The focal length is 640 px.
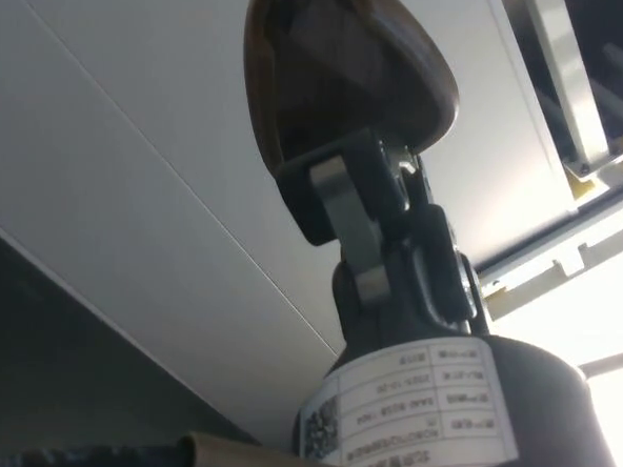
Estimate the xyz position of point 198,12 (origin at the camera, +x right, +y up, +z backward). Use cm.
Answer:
(-23.8, 46.6, -136.2)

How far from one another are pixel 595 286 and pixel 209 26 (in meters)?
1.478

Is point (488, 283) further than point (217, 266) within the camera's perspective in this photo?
Yes

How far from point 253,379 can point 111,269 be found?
2.024 ft

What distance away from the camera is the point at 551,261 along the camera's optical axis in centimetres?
211.5

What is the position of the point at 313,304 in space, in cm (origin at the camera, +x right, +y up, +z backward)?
(0.5, -21.5, -192.5)

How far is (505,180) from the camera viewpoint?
1.849 meters

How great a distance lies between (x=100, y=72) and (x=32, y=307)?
600mm

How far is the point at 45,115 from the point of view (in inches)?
56.40

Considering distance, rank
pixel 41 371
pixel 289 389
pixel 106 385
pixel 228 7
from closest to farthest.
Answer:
pixel 228 7, pixel 41 371, pixel 106 385, pixel 289 389

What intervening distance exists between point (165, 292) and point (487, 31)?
108.4 centimetres

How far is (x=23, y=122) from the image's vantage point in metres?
1.429

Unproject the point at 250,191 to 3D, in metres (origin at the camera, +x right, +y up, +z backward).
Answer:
(-0.156, 0.108, -1.654)

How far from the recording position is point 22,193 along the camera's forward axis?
4.971 feet

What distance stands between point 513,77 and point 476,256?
573mm

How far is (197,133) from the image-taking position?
1.529 m

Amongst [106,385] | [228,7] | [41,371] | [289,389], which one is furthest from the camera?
[289,389]

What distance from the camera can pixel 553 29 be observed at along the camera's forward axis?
2103 mm

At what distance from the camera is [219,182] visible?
1620mm

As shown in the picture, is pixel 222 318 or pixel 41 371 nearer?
pixel 41 371

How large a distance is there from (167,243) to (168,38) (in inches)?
21.47

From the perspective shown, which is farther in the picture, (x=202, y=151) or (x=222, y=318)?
(x=222, y=318)

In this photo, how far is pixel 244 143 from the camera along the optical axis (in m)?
1.566
